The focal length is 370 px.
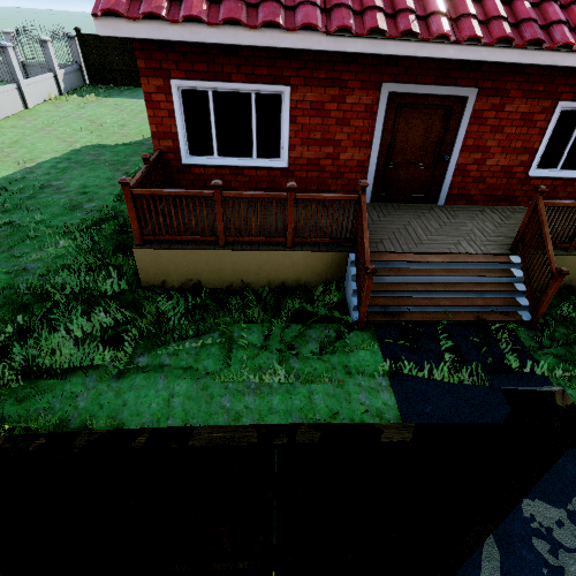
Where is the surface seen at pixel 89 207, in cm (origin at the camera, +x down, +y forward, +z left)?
(-186, 891, 461)

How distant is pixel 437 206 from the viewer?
7.72 meters

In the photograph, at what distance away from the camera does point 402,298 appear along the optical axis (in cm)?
593

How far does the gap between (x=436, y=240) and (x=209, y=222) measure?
412 cm

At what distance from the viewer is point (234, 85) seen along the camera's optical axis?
253 inches

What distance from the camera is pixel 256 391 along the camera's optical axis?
476 centimetres

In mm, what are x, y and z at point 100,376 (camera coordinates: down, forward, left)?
(1166, 4986, 2443)

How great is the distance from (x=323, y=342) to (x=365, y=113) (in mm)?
4347

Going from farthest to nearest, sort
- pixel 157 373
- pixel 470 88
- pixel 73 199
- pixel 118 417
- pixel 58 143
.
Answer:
pixel 58 143 → pixel 73 199 → pixel 470 88 → pixel 157 373 → pixel 118 417

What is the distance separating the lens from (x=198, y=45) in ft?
20.0

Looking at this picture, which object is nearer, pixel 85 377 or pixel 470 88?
pixel 85 377

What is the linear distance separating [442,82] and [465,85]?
439mm

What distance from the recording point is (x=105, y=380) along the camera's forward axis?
492 centimetres

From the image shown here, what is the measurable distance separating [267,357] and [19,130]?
552 inches

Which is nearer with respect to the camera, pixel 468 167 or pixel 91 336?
pixel 91 336

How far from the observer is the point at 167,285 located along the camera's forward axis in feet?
21.2

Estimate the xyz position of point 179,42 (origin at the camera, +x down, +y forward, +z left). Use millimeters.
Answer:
(-3941, 6067, 1723)

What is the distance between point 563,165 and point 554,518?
6.89 meters

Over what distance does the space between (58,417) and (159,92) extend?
17.4ft

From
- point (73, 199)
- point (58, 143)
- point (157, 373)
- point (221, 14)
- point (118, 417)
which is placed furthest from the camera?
point (58, 143)

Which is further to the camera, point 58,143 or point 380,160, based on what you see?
point 58,143

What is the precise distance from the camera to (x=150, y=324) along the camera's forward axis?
541cm

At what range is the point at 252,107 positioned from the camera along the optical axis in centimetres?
666
